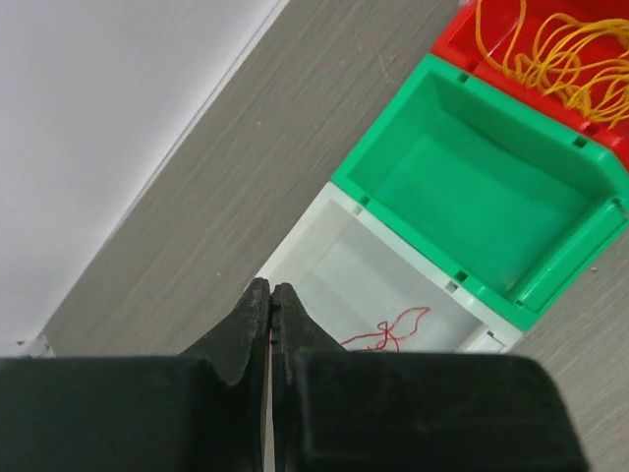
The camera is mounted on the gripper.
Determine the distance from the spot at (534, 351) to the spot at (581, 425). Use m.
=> Estimated: 0.059 m.
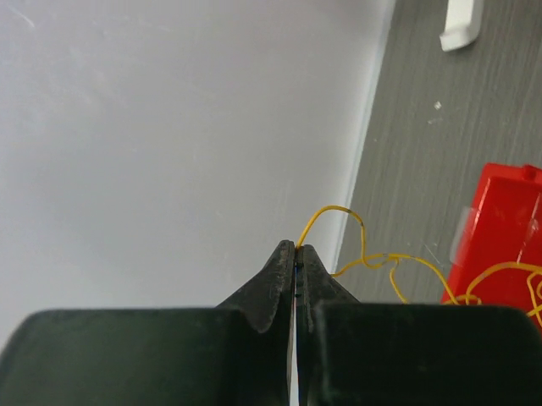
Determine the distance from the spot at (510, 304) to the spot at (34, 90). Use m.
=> Estimated: 0.454 m.
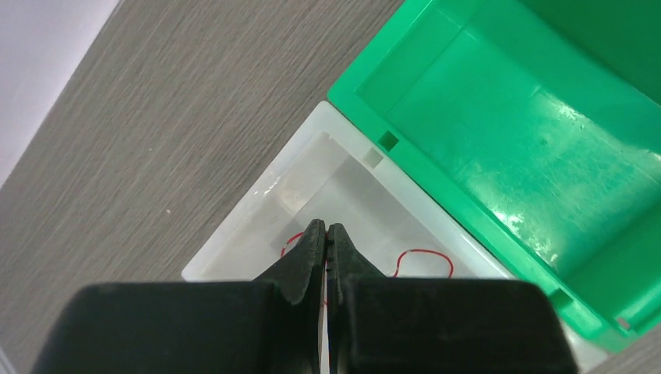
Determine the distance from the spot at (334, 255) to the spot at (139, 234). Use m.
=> Estimated: 0.250 m.
